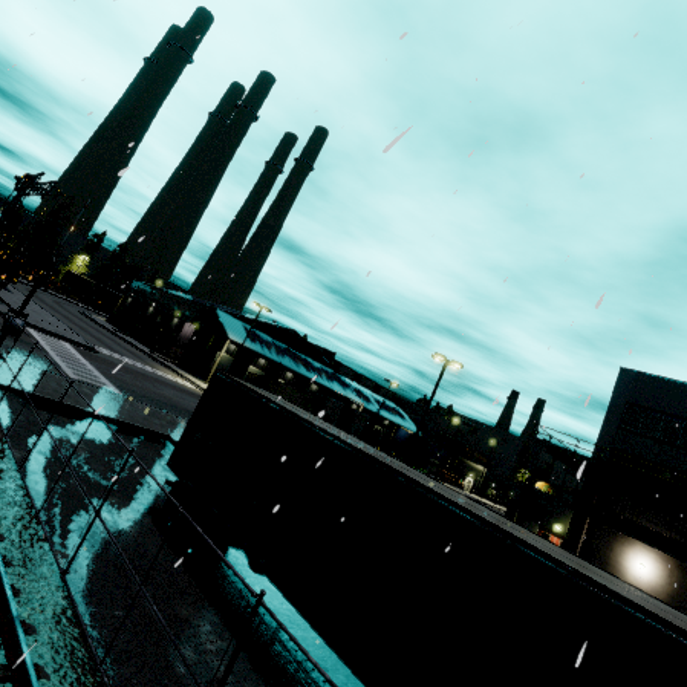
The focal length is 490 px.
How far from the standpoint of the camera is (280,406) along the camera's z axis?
11815 mm

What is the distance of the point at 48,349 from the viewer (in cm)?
2995

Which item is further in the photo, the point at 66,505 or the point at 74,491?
the point at 74,491

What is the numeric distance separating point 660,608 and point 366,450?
532 cm

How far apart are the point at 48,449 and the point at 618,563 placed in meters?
32.1

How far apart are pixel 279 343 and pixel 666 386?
44.7 meters

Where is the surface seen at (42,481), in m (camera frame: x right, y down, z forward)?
(-6.68, 2.96, 11.64)

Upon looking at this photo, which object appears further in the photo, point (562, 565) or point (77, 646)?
point (77, 646)

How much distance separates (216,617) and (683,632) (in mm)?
7997

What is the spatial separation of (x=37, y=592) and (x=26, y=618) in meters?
0.73

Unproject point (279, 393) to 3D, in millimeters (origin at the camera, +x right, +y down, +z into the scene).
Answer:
(-7257, 5394, 58018)

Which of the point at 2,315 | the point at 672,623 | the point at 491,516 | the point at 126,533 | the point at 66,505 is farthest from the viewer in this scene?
the point at 2,315

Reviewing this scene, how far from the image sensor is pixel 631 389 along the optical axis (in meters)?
34.0

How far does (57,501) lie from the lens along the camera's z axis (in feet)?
36.2

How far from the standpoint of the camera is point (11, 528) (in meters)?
8.89

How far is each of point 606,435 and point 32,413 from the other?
33.2 metres

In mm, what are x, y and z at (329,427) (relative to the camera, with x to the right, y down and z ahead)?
(-301, 1973, 12404)

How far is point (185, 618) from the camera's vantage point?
9.72m

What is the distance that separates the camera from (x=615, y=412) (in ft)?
111

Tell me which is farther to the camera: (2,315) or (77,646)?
(2,315)

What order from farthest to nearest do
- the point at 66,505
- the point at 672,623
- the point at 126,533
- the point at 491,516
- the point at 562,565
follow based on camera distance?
the point at 126,533, the point at 66,505, the point at 491,516, the point at 562,565, the point at 672,623

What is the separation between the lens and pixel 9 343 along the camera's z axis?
26.2 m

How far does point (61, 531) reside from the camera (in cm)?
991
